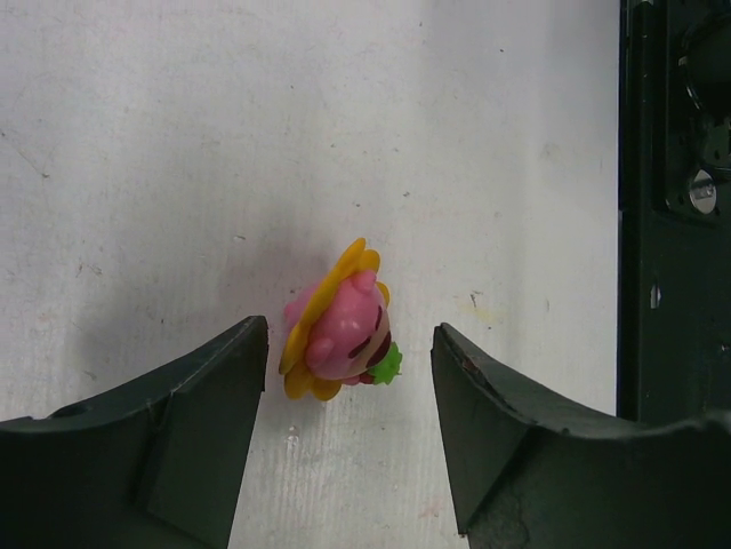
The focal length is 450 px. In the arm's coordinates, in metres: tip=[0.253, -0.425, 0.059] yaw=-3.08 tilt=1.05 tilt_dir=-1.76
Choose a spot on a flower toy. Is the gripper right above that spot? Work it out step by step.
Flower toy: pixel (338, 343)
Where the gripper would land: (348, 331)
Gap right in the picture ≈ -0.007 m
Gap up in the picture ≈ -0.004 m
Picture right, in the arm's axes = (cos(yaw), sin(yaw)) = (cos(-3.08), sin(-3.08)) = (-0.998, -0.062)
Picture up, in the arm's axes = (-sin(yaw), cos(yaw)) = (0.062, -0.998)
Move = gap right × picture right + gap up × picture up = -0.007 × (-0.998, -0.062) + (-0.004) × (0.062, -0.998) = (0.007, 0.004) m
Target = tip + move = (0.253, -0.425) + (0.007, 0.004) = (0.260, -0.421) m
Length of the move = √(0.007² + 0.004²) = 0.008 m
Lined up (within 0.02 m)? 0.008 < 0.02, so yes
